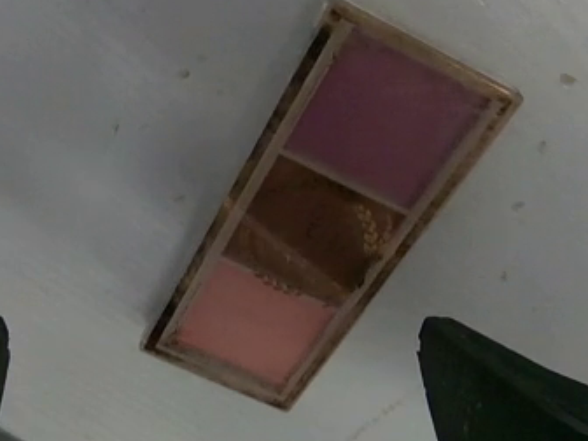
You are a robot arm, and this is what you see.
### Would the brown palette at pixel (382, 121) go between two walls 2.7 centimeters apart?
(A) Yes
(B) No
(B) No

### what depth is the brown palette at pixel (382, 121) at
(A) 8.8 centimeters
(B) 15.3 centimeters
(B) 15.3 centimeters

